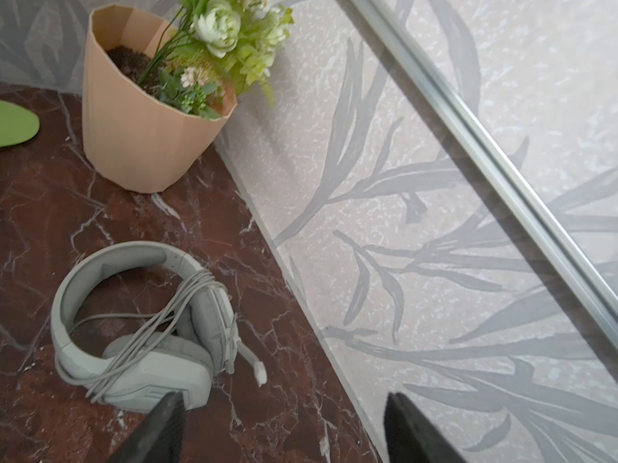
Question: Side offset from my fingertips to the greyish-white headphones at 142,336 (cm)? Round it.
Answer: left 13cm

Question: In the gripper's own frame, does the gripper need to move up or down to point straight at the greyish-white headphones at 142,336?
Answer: down

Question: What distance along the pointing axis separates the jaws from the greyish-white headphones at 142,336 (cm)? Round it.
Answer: 16cm

